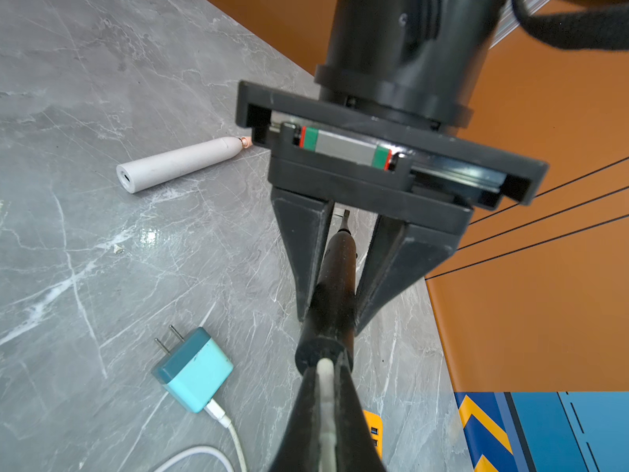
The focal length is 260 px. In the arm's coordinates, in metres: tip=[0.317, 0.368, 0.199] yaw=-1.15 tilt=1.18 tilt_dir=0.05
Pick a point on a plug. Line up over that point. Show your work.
Plug: at (324, 386)
Going straight down, the gripper lands at: (188, 395)
Error right in the picture ≈ -0.010 m (measured in the arm's xy plane; from this camera angle, the point appears right of the landing spot)
Error up in the picture ≈ -0.002 m
Picture right, in the arm's axes = (cos(yaw), sin(yaw)) = (cos(-1.15), sin(-1.15)) = (0.408, -0.913)
Picture up, in the arm's axes = (-sin(yaw), cos(yaw)) = (0.913, 0.408)
Move = error right * picture right + error up * picture up = -0.010 * (0.408, -0.913) + (-0.002) * (0.913, 0.408) = (-0.006, 0.008) m
New position = tip + move = (0.317, 0.368) + (-0.006, 0.008) = (0.311, 0.376) m
Length of the move = sqrt((-0.006)^2 + 0.008^2) = 0.010 m
Lined up before moving (within 0.02 m)? 0.010 < 0.02, so yes
